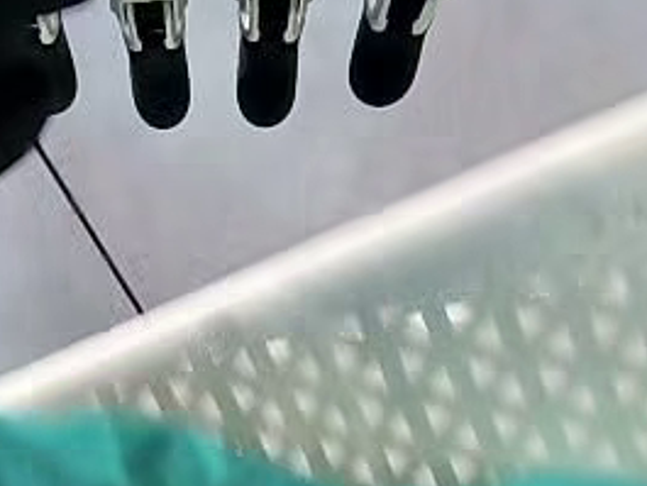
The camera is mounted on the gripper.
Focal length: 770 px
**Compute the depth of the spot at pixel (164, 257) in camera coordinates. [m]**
Looks like 0.540 m.

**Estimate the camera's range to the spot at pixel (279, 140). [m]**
Roughly 0.477 m.

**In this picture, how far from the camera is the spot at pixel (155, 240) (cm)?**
53.7 cm, roughly.

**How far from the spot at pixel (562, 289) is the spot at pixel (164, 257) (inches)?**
About 15.4 in.

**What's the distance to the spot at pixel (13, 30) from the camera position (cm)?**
Roughly 5.8 cm from the viewpoint.

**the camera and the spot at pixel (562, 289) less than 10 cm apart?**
no

